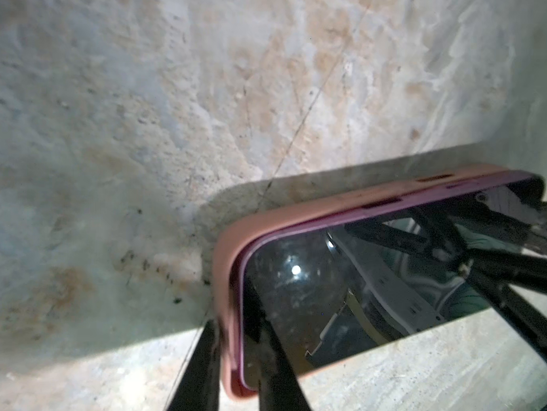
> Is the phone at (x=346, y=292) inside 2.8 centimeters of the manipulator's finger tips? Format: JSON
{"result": false}
